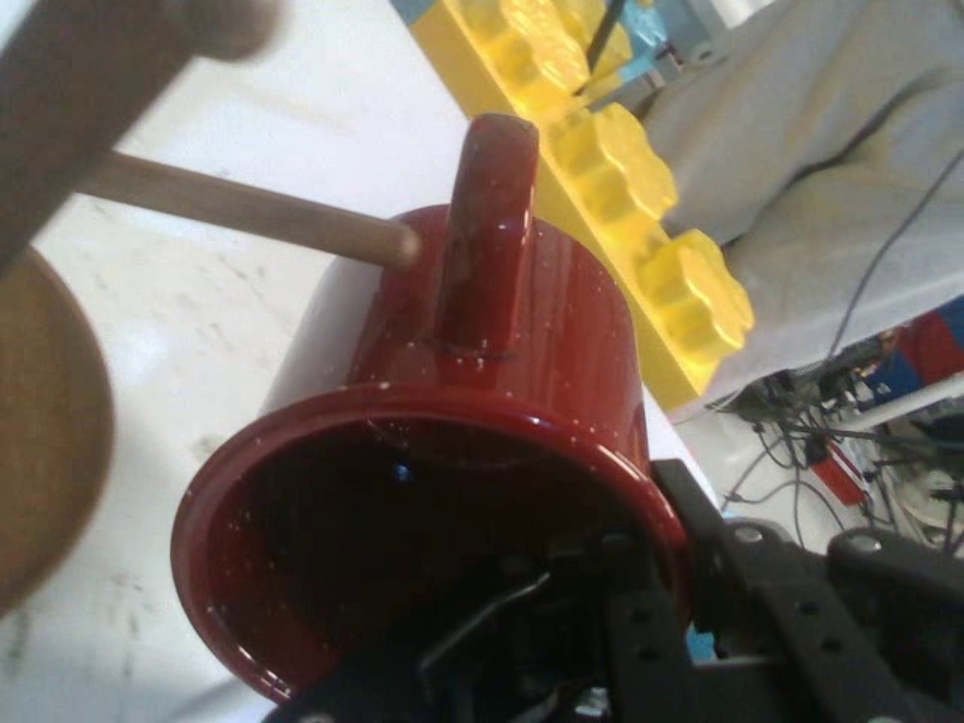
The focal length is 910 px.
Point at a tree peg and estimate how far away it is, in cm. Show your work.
Pixel: (249, 205)
Edges: (93, 171), (418, 251)
Size in the image = √((418 − 93)² + (251 − 171)²) = 335 px
Actual size ≈ 6.0 cm
Depth = focal length × actual size ÷ size in the image = 910 × 6.0 ÷ 335 = 16.3 cm
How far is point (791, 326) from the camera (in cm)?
102.2
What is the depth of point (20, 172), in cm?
16.1
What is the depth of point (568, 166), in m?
0.88
